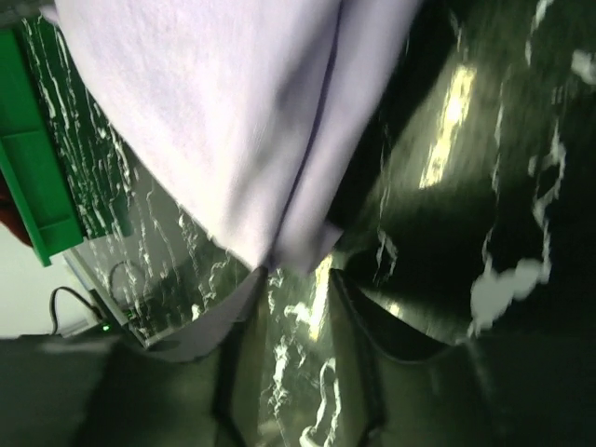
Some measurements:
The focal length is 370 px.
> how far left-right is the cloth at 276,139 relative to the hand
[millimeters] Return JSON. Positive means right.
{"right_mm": -6}
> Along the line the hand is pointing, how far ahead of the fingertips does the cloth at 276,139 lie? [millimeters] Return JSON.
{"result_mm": 16}
